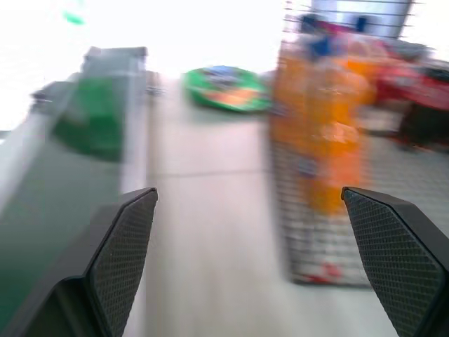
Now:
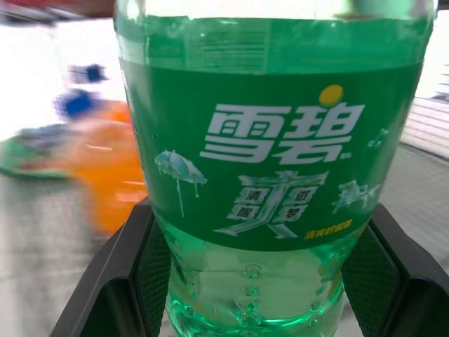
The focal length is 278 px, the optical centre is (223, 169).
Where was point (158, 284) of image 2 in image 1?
on the gripper
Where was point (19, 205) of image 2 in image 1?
[202, 123]
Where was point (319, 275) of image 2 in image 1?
out of view
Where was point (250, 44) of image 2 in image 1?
out of view
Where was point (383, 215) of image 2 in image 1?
on the gripper
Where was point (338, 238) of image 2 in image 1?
out of view
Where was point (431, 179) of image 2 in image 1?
out of view
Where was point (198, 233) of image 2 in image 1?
out of view
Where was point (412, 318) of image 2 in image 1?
out of view
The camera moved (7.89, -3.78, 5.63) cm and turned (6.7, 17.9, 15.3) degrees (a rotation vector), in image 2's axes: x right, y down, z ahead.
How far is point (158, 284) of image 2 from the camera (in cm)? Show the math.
Same point in image 1: it moves with the camera, so can't triangulate
Estimated depth: about 7.1 cm
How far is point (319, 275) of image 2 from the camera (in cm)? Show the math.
Same point in image 1: out of view, so can't triangulate
Estimated depth: about 6.8 cm
